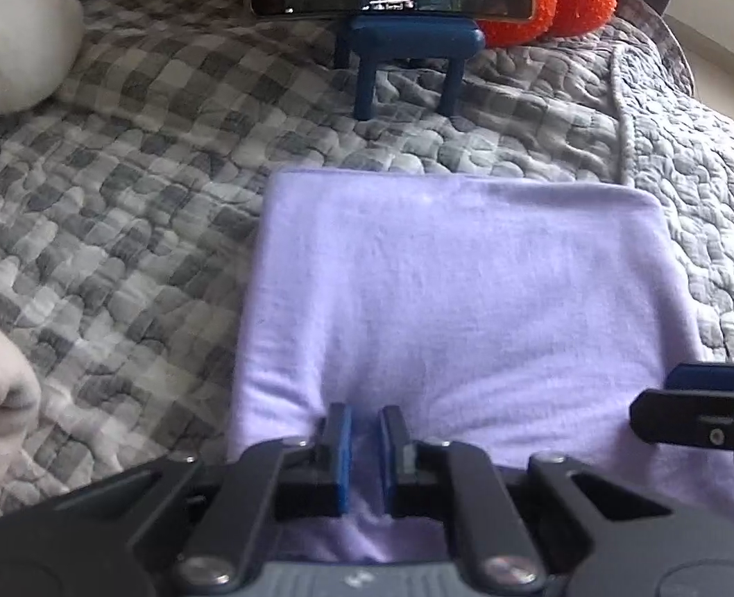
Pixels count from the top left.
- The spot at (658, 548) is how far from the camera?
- roughly 62 mm
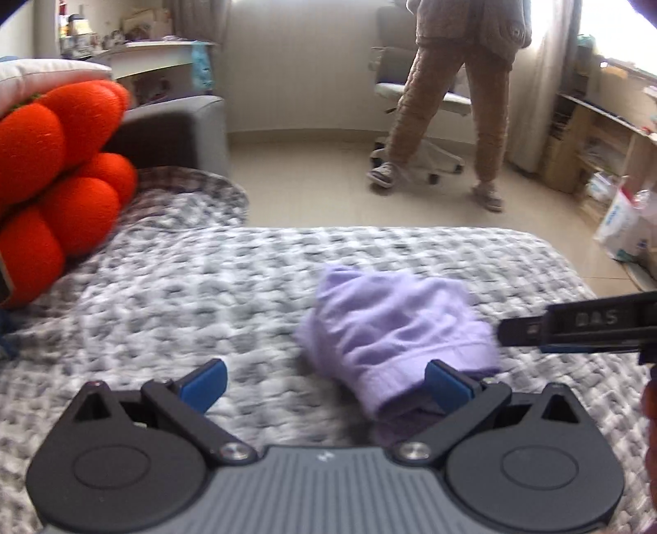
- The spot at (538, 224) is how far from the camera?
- roughly 1256 mm
